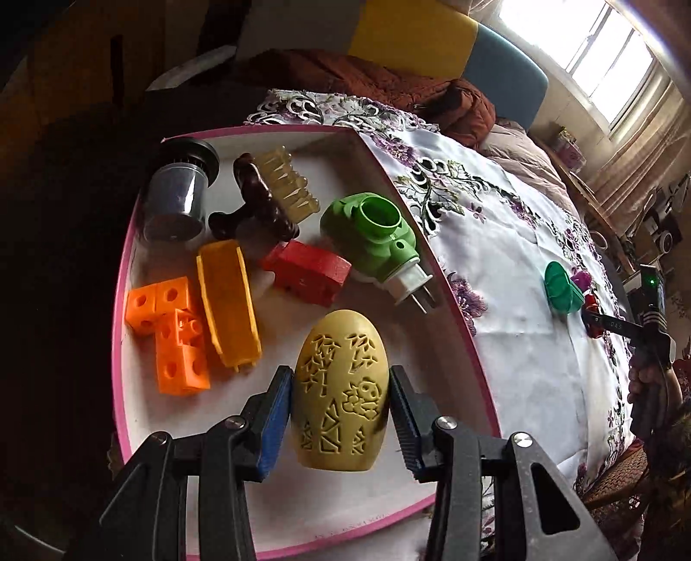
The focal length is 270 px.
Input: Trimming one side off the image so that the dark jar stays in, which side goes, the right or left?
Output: Right.
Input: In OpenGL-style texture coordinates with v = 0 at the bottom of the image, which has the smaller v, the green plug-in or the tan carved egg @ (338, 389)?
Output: The tan carved egg.
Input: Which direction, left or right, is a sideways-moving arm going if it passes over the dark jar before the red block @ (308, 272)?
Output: Right.
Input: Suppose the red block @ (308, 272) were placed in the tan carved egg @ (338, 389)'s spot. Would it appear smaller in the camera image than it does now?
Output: No.
